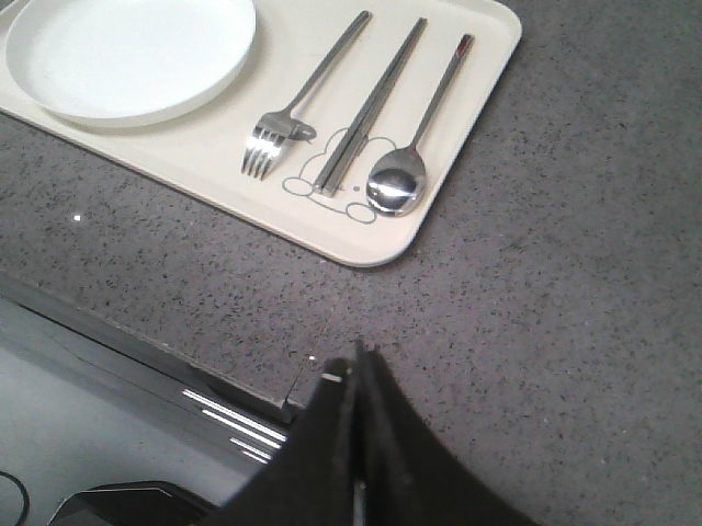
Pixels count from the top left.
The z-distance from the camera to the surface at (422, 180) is 34.9 cm.
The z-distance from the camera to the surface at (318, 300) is 31.8 cm.
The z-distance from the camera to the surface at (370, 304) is 31.7 cm.
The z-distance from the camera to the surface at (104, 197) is 35.5 cm.
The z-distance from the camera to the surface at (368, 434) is 8.4 cm.
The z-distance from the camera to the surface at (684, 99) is 39.7 cm.
